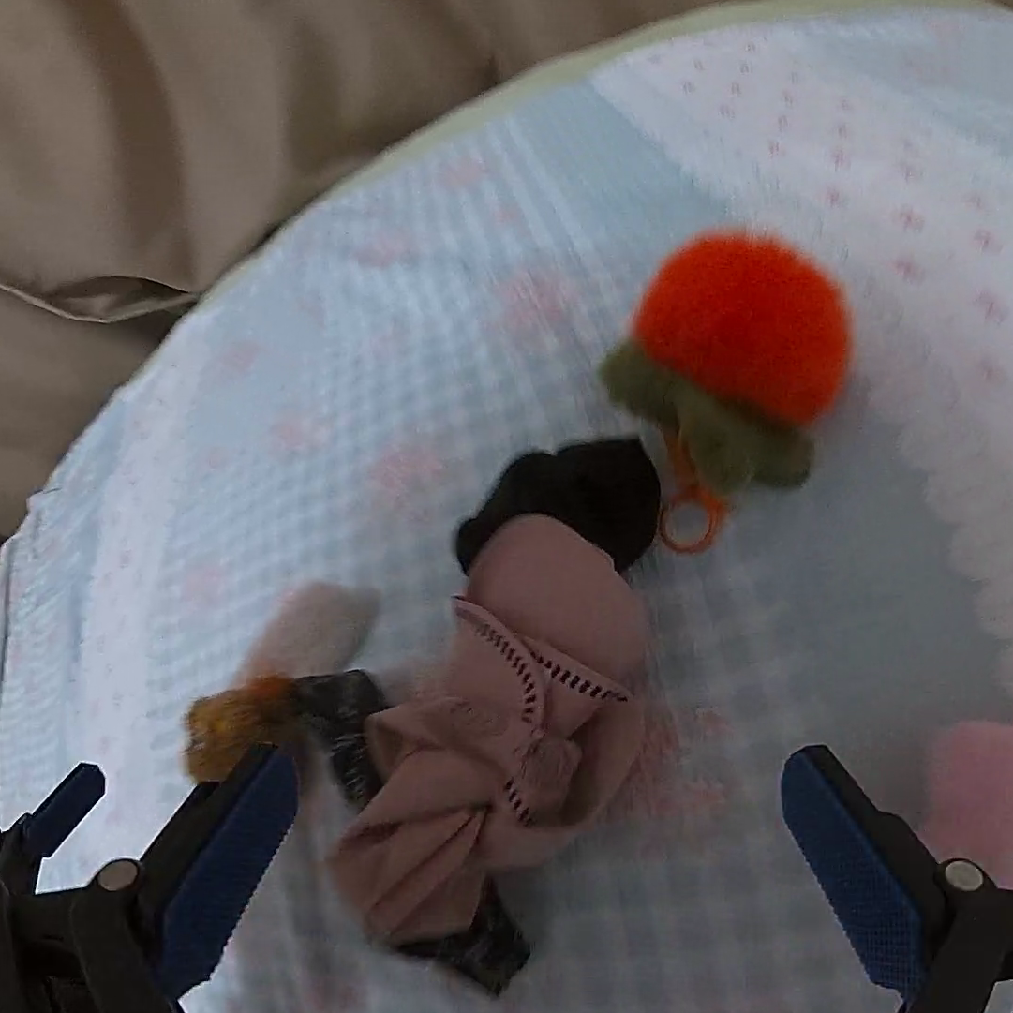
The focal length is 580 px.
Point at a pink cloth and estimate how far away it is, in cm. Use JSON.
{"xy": [499, 765], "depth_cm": 15.2}
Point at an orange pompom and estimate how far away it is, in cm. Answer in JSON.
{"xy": [734, 312], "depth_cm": 15.0}
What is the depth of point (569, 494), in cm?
18.5
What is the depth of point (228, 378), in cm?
38.3
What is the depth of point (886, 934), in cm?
6.3
